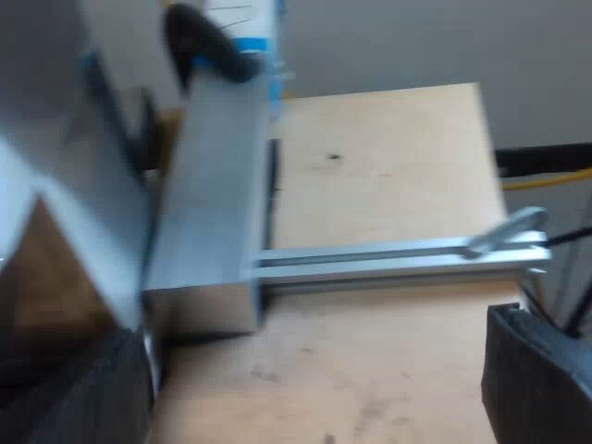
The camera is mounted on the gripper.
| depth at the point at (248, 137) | 21.2 inches |
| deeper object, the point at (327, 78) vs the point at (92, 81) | the point at (327, 78) |
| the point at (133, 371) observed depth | 4.1 inches |
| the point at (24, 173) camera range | 11.8 inches |
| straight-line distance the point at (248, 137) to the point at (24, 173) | 10.4 inches |
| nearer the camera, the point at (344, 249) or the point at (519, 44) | the point at (344, 249) |
